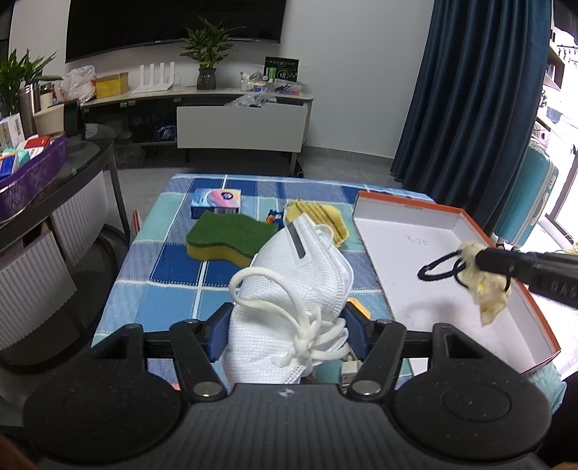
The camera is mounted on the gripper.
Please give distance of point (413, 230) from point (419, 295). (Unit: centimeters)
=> 15.7
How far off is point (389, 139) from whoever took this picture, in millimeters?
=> 1725
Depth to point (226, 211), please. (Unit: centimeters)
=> 38.2
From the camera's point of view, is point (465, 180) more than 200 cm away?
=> No.
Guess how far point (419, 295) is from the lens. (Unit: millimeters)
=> 313
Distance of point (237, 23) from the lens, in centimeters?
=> 107.9
